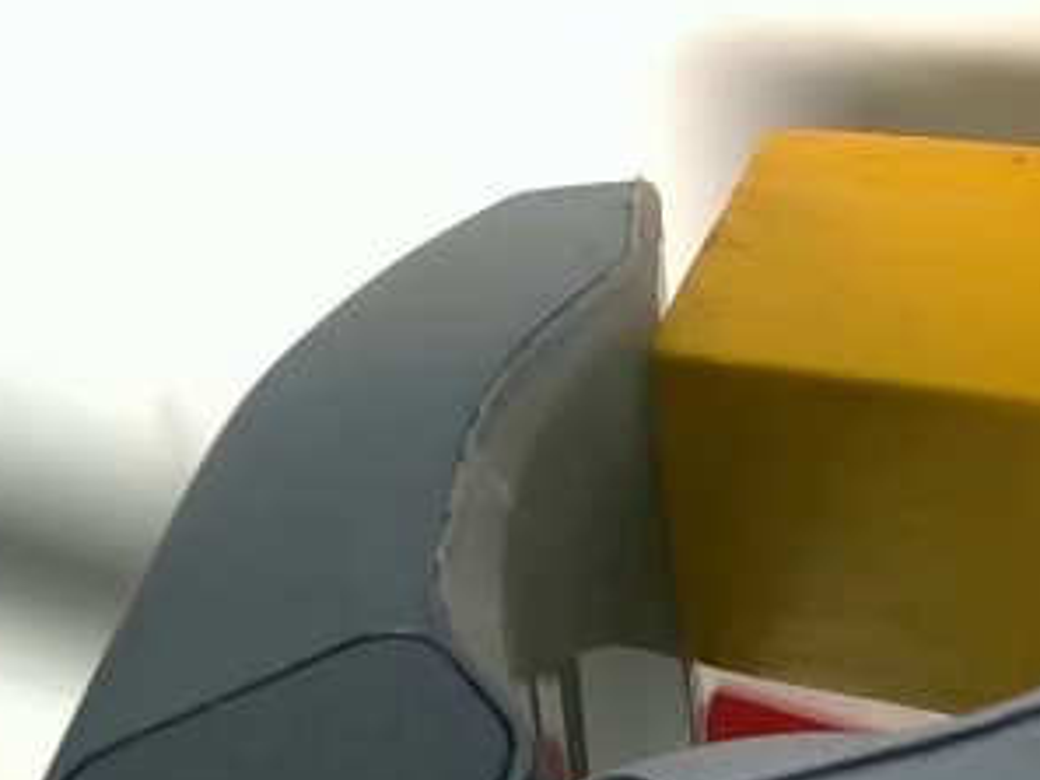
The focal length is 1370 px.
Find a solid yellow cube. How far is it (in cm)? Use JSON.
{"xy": [905, 355], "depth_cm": 10.6}
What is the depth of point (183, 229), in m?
0.235
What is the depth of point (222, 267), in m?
0.238
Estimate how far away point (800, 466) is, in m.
0.109
